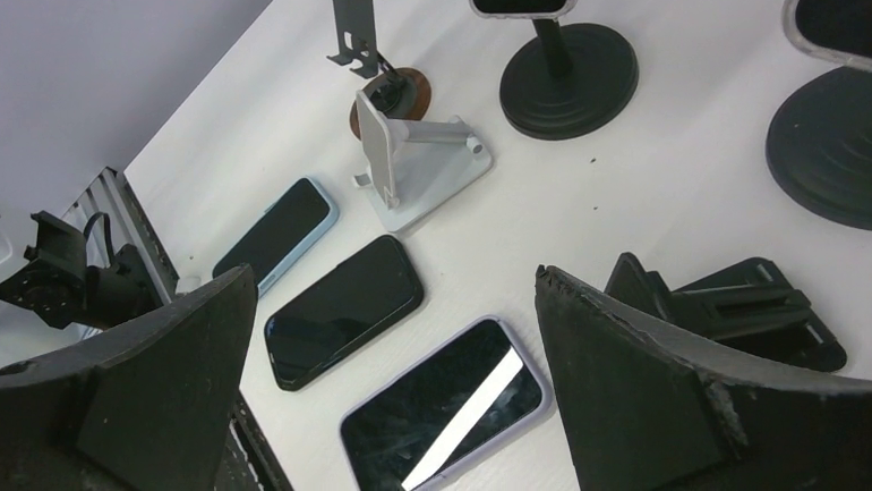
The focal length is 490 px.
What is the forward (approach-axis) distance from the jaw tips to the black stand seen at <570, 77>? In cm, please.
26.1
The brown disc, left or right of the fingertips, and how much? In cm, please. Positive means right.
2.6
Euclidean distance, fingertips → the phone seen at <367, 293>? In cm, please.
26.5
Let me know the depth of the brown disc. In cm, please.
49.1
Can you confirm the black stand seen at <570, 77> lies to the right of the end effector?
Yes
